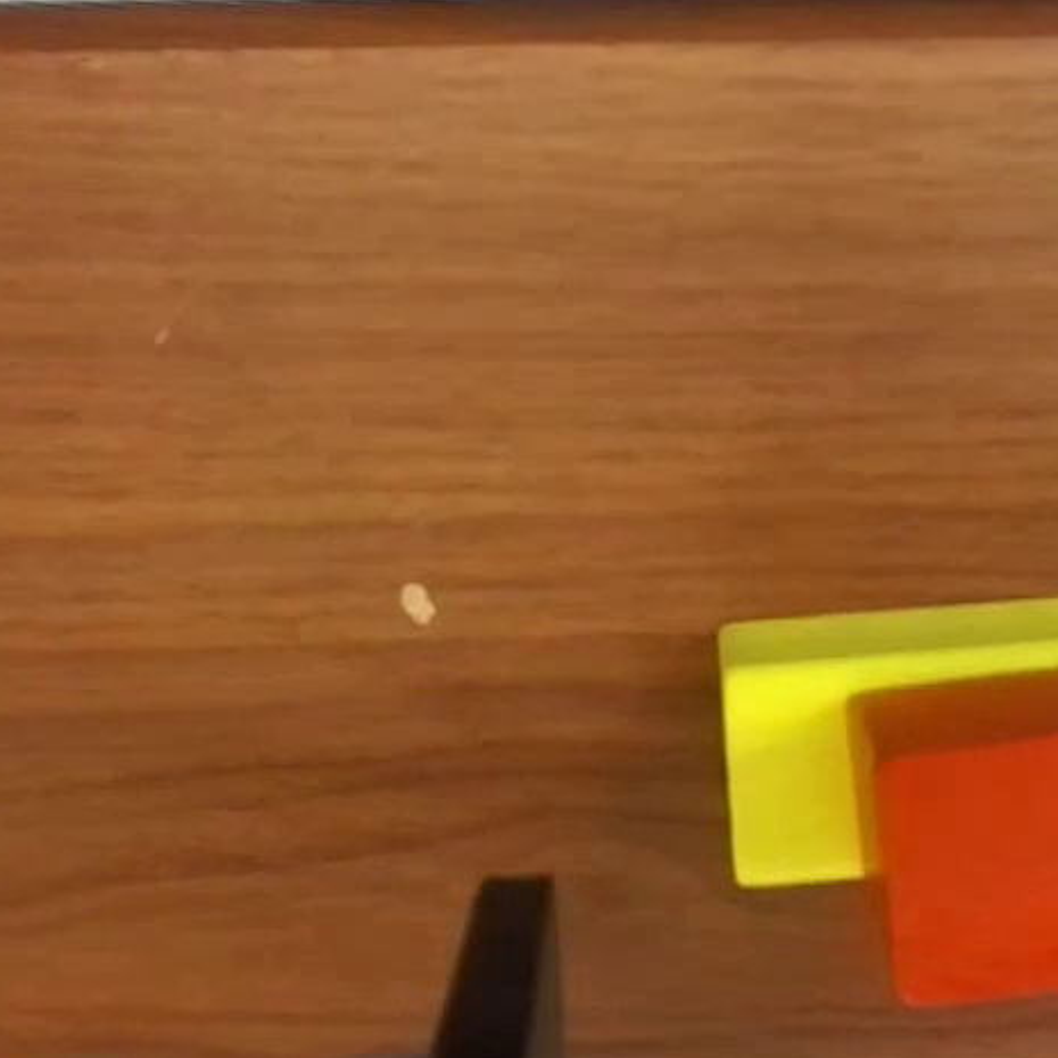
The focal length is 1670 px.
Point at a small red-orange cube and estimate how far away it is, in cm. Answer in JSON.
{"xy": [1004, 763], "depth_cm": 18.1}
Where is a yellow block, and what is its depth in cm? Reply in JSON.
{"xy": [802, 667], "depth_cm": 21.1}
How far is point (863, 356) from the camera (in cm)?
23.1
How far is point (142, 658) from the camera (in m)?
0.241
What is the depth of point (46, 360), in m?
0.229
